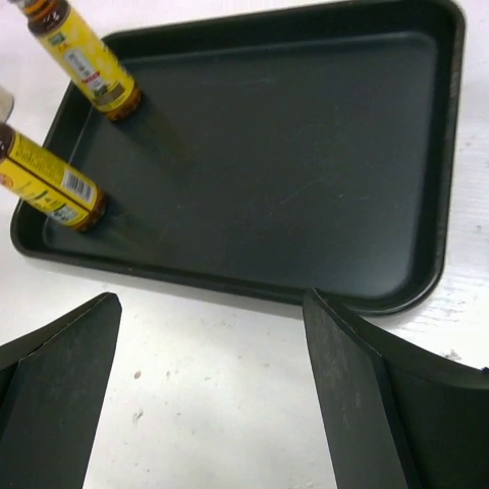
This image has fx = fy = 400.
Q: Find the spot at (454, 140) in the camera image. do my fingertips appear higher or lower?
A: lower
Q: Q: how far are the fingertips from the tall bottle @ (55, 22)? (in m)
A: 0.266 m
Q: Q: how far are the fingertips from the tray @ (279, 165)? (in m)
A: 0.180 m
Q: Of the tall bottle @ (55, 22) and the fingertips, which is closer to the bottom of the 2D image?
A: the fingertips
